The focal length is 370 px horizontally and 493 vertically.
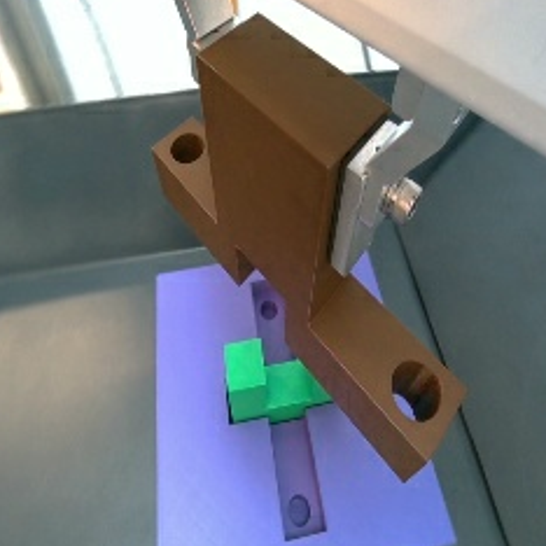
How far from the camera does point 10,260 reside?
0.43m

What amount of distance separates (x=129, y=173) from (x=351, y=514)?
0.34m

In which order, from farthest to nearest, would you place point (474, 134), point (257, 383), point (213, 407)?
point (474, 134) → point (213, 407) → point (257, 383)

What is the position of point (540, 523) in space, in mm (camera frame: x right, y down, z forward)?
(228, 161, 318)

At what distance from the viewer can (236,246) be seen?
0.584 feet

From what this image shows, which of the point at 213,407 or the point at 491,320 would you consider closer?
the point at 213,407

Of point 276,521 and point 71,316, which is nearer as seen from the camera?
point 276,521

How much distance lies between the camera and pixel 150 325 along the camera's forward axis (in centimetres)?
41.7

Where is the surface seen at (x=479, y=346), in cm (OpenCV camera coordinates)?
(21.4, 5.7, 38.1)

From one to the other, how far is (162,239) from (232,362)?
0.21 metres

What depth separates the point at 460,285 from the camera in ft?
1.34

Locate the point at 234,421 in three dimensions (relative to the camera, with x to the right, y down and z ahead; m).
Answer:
(-0.034, 0.098, 0.323)

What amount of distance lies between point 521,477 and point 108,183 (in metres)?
0.47

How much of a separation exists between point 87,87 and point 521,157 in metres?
0.50

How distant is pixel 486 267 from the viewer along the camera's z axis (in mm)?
392

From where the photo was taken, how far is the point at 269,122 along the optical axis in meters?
0.11

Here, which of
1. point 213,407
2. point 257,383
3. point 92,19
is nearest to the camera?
point 257,383

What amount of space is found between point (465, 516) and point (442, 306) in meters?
0.16

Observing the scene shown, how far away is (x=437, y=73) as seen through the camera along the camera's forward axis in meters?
0.07

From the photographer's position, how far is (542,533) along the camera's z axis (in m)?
0.32

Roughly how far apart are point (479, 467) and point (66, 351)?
0.44m

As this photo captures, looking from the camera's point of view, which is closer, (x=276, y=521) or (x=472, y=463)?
(x=276, y=521)

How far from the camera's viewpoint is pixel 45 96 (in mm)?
405
